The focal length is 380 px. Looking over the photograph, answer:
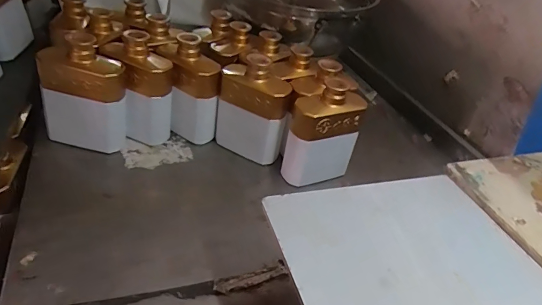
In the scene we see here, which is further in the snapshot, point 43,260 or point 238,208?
point 238,208

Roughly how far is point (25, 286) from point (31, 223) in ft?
0.302

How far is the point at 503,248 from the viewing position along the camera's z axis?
1.639ft

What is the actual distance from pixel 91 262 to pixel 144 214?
0.325 feet

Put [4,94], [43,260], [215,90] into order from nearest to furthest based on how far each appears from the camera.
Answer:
1. [43,260]
2. [215,90]
3. [4,94]

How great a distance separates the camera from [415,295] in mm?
536

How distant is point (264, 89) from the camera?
561mm

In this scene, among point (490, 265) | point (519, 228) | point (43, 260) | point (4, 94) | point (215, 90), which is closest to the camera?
point (519, 228)

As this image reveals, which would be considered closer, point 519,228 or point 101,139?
point 519,228

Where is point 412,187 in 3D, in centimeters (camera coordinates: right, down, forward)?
(16.9, 4.1, 45.7)

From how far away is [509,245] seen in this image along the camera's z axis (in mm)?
495

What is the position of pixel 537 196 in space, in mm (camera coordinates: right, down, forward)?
(302, 49, 434)

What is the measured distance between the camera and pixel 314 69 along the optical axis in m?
0.596

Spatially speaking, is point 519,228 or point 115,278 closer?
point 519,228

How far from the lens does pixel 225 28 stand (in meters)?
0.686

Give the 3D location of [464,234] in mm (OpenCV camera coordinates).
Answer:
(250, 107, 496)

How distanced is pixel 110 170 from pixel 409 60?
2.324 feet

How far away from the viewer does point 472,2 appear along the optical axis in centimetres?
64.8

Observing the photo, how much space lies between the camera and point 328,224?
484 millimetres

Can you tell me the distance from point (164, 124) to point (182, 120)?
0.033 metres

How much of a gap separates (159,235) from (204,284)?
0.103 m

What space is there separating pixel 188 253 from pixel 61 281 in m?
0.141

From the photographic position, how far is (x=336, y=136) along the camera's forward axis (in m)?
0.557
